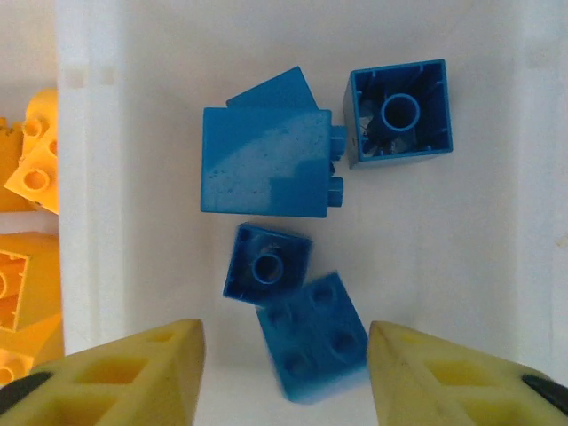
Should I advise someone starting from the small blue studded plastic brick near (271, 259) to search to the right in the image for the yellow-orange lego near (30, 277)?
No.
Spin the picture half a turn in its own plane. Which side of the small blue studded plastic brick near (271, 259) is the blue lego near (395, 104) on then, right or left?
Left.
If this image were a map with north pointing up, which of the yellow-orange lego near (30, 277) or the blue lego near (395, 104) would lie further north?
The blue lego.
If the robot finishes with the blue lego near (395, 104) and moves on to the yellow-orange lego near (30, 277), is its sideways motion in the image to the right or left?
Left.
